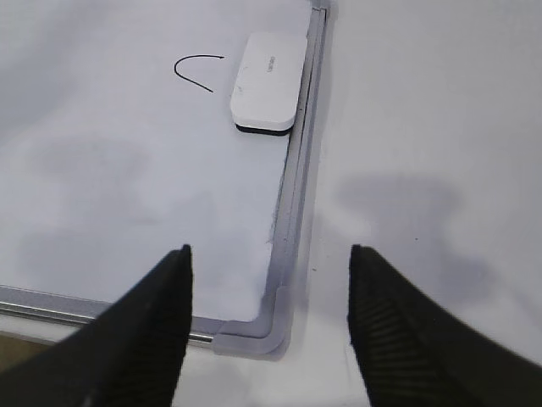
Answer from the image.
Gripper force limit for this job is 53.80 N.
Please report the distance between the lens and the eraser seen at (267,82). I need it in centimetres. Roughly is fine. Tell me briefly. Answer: About 39 centimeters from the camera.
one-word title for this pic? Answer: Whiteboard
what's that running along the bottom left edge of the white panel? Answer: It's a grey frame strip.
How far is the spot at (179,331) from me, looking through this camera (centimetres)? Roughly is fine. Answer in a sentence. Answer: The depth is 10 centimeters.
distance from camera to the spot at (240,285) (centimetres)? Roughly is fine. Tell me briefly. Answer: Depth: 31 centimeters.
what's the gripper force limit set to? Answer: The gripper force limit is 53.80 N.
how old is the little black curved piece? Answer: Can't tell its age from a photo.
